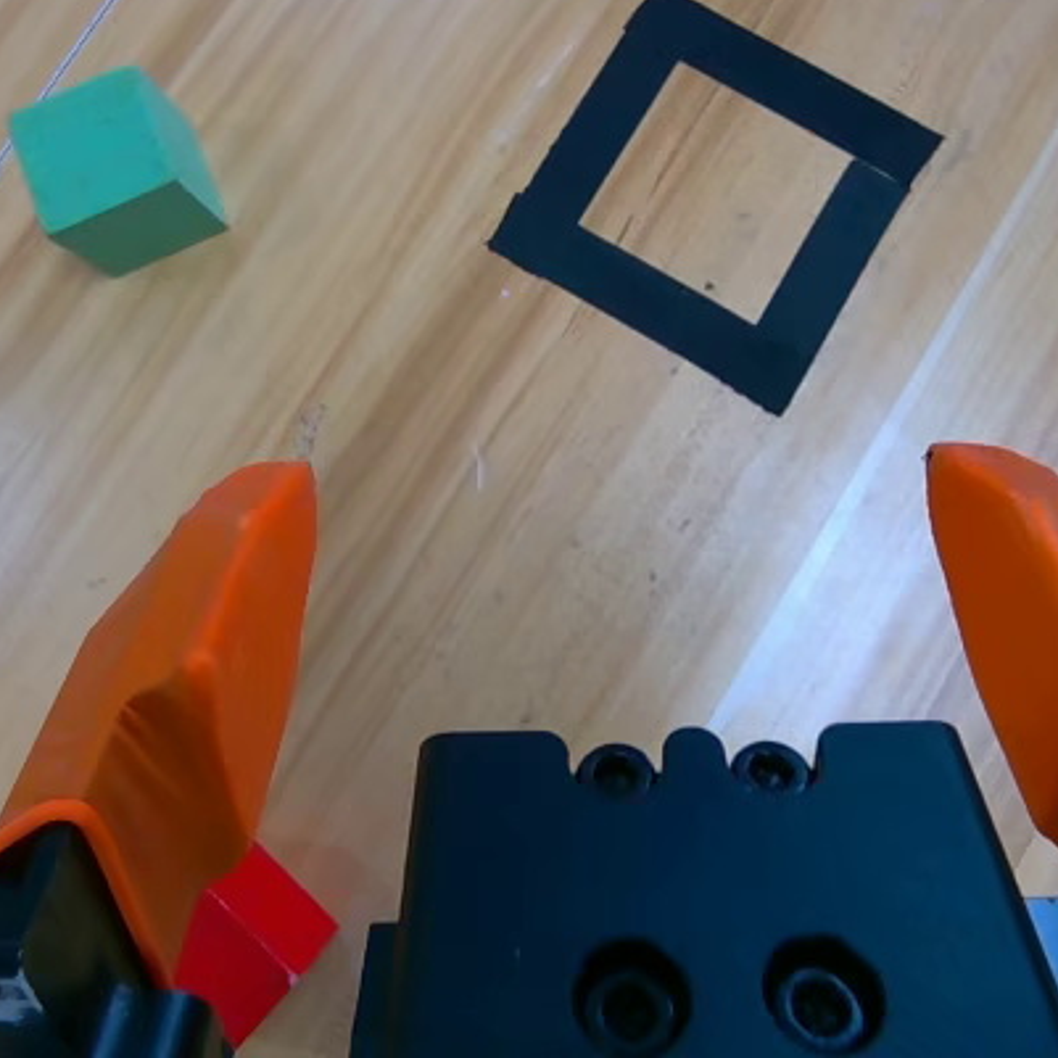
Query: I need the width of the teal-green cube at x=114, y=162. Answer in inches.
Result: 2.0 in
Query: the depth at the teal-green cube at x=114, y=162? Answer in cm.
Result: Roughly 28.7 cm from the viewpoint.
